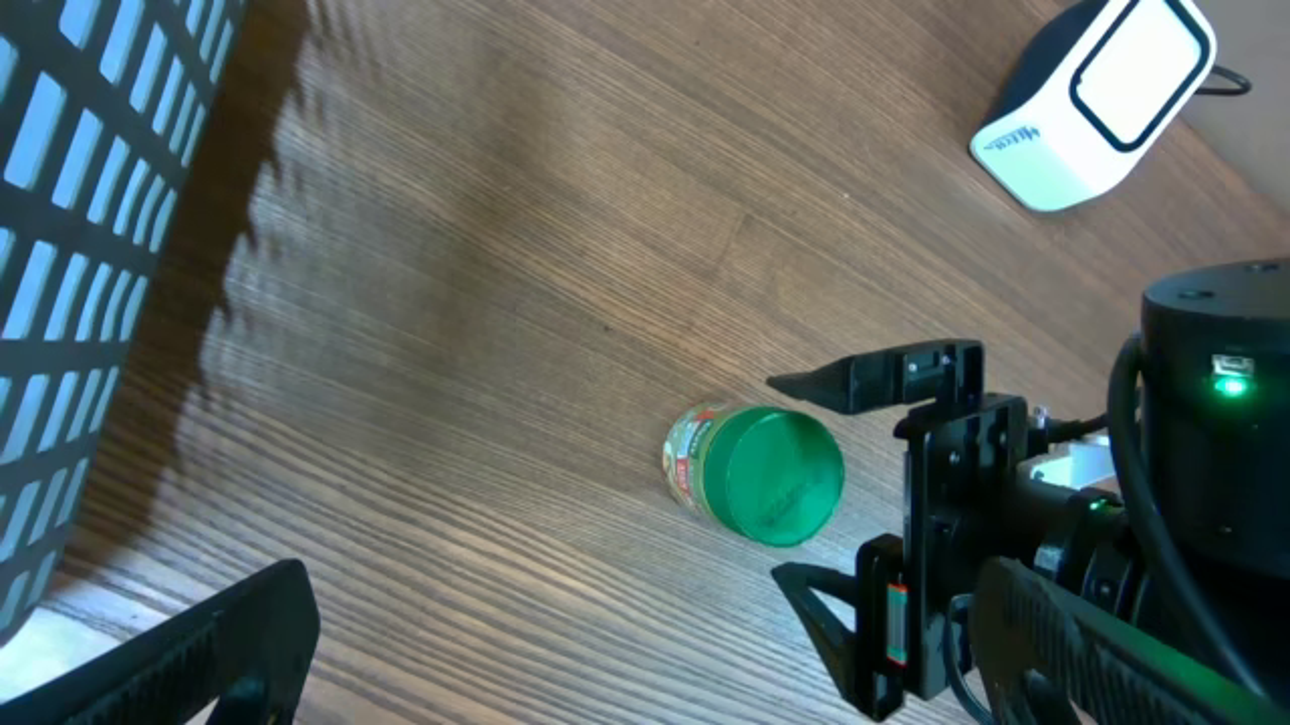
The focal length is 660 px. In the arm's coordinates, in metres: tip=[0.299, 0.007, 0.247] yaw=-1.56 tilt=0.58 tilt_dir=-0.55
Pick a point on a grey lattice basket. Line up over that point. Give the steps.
Grey lattice basket: pixel (109, 61)
Spot straight below the gripper: (477, 440)
Offset right in the image ~ -0.110 m
Offset up in the image ~ 0.116 m
Image right, in the arm's axes = (cos(yaw), sin(yaw)) = (cos(-1.56), sin(-1.56)) = (0.011, -1.000)
Image up, in the arm's axes = (-sin(yaw), cos(yaw)) = (1.000, 0.011)
Move = offset right * image right + offset up * image up = -0.110 * (0.011, -1.000) + 0.116 * (1.000, 0.011) = (0.115, 0.111) m
New position = tip + move = (0.299, 0.007) + (0.115, 0.111) = (0.414, 0.118) m
Distance to move = sqrt(0.115**2 + 0.111**2) = 0.160 m
Already lined up (within 0.02 m)? 0.160 >= 0.02, so no
